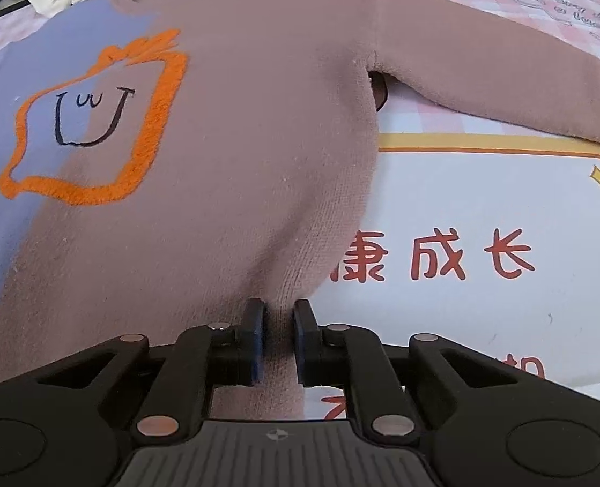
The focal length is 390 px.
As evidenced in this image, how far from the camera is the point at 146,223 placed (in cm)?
17.9

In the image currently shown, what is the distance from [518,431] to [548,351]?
124 mm

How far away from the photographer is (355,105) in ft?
0.702

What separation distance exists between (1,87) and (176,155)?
25.6 cm

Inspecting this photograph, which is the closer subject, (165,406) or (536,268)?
(165,406)

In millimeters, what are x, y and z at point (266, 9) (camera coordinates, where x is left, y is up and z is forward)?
(25, 187, 281)

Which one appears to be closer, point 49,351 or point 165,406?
point 165,406

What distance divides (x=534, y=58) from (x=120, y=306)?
0.999 feet

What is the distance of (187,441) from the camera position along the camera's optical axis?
0.054 metres

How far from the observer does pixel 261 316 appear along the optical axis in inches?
4.63

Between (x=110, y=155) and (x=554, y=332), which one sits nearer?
(x=554, y=332)

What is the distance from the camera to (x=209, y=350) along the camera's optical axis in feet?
0.286

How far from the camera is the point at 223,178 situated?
19.7 cm

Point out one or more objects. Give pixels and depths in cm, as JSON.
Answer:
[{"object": "brown sleeve", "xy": [556, 98], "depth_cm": 21.3}]

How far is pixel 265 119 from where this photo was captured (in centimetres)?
21.9

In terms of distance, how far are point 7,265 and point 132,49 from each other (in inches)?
8.30

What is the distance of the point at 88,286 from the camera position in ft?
0.532

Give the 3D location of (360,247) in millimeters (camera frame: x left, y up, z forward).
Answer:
(-28, -2, 185)
